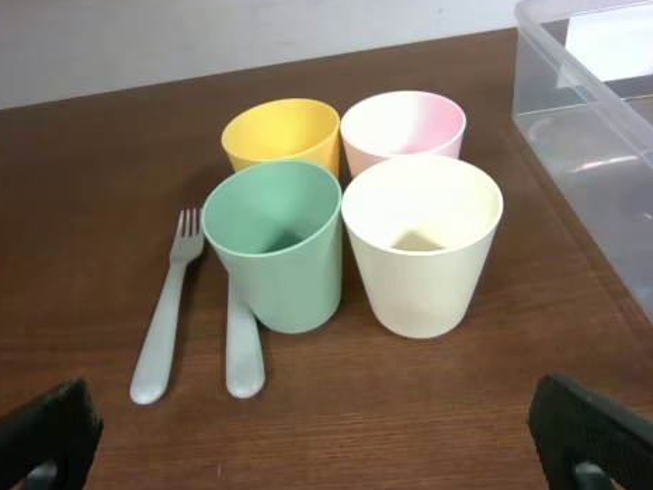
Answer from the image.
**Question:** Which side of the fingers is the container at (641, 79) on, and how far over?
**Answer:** Right: 28.1 centimeters

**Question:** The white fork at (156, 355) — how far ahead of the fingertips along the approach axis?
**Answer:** About 14.5 centimeters

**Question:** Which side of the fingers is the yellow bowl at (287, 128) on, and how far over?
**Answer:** Left: 2.3 centimeters

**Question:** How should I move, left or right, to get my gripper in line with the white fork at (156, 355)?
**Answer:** Left

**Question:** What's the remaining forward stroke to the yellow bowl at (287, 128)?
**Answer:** About 26.3 centimeters

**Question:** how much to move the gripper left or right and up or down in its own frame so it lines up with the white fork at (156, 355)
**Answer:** Left: 9.8 centimeters / down: 11.2 centimeters

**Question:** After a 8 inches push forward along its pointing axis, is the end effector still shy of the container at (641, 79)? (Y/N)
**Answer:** Y

